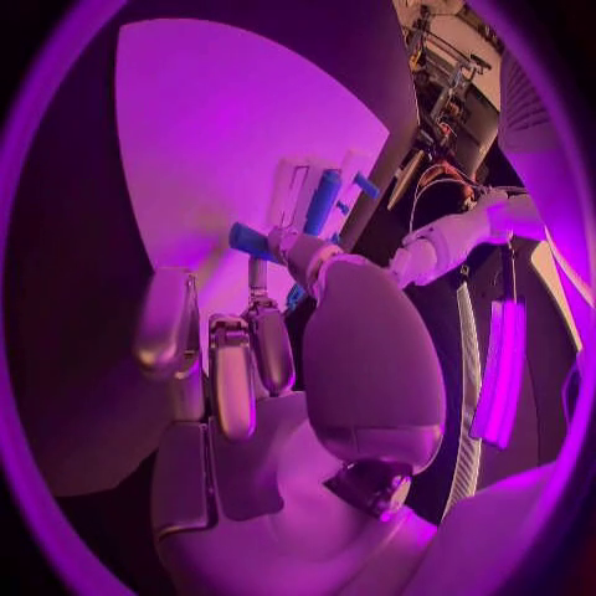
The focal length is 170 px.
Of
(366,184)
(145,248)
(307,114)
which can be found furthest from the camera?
(366,184)

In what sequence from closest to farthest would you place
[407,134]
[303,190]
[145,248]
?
1. [145,248]
2. [303,190]
3. [407,134]

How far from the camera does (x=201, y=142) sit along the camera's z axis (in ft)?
0.218

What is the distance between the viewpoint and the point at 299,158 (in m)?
0.132

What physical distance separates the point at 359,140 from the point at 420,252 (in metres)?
0.257

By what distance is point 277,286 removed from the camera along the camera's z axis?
0.913ft

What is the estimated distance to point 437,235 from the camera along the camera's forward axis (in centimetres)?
30.7

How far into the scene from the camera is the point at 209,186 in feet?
0.290

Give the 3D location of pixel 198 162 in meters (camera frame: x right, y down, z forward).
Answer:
(-0.054, -0.061, 0.072)

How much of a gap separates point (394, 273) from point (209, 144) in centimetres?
39.4

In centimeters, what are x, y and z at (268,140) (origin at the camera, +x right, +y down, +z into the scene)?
(-1.8, -8.9, 9.8)

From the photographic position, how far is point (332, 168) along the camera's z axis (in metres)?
0.149

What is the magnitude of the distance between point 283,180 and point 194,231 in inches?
3.20

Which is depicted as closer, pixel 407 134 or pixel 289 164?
pixel 289 164

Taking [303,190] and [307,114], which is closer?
[307,114]

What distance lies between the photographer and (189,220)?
91mm

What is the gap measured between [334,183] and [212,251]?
0.123m

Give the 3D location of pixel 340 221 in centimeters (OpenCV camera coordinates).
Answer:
(10.4, -13.3, 34.4)

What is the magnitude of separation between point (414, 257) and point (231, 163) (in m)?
0.394

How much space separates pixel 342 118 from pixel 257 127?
10.7 cm

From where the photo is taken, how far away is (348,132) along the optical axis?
0.506ft

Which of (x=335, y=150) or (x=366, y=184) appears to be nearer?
(x=335, y=150)

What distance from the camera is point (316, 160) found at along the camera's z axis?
0.478 ft
